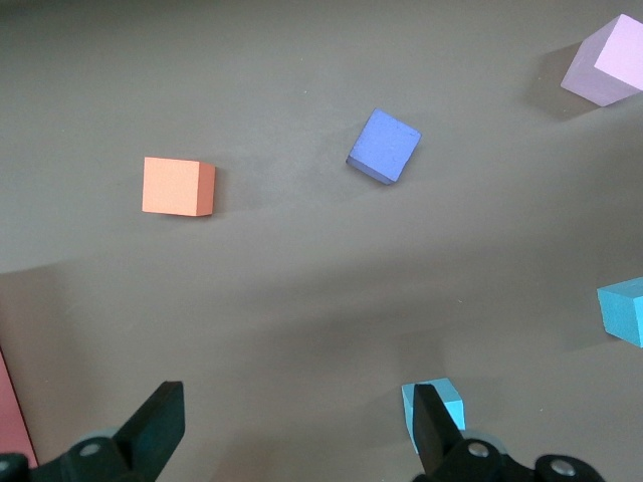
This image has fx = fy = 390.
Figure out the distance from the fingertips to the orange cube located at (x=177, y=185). approx 32.1 cm
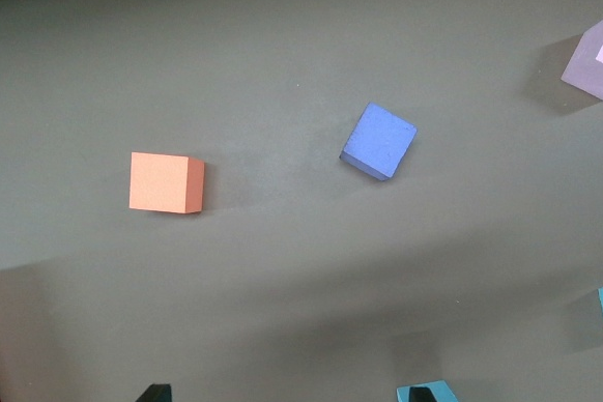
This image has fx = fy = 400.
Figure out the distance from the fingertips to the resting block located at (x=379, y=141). approx 31.3 cm
